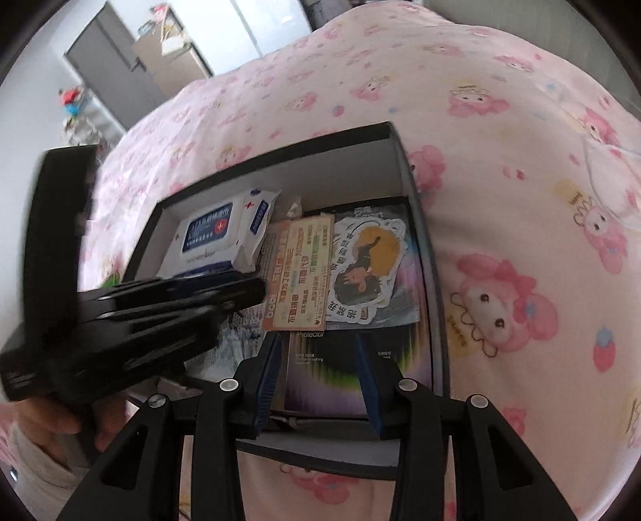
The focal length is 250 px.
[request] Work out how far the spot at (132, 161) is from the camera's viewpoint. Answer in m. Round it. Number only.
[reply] 0.68
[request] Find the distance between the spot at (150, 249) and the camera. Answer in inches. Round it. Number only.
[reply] 10
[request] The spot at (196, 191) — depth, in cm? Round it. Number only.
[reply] 26
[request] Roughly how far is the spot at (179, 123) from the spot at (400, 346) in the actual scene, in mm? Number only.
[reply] 891
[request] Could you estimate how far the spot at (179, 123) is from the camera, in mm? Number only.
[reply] 621
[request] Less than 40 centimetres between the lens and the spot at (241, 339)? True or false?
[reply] true
